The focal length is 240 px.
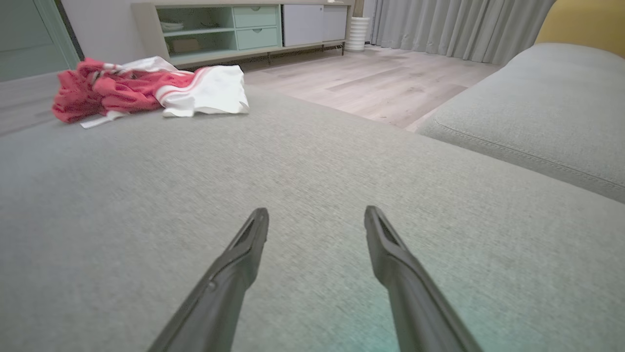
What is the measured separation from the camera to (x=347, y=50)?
2972 millimetres

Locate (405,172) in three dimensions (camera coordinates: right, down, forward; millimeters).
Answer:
(84, -21, 217)

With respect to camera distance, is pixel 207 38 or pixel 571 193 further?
pixel 207 38

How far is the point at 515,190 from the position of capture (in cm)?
20.4

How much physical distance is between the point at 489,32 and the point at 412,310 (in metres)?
3.682

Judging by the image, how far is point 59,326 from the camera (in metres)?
0.121

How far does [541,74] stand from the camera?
0.663 meters

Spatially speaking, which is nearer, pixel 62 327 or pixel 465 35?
pixel 62 327

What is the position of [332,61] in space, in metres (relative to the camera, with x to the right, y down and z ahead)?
(0.203, -1.406, 2.502)

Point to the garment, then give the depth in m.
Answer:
[147, 88], 0.352 m

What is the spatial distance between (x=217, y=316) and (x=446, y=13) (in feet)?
12.648

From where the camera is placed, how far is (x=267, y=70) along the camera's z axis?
214.0 cm

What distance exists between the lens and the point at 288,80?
188.5 centimetres

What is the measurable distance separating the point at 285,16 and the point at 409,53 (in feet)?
5.911

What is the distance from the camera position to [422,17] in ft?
9.705

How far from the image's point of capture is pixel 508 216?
0.173 metres

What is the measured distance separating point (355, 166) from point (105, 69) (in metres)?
0.388
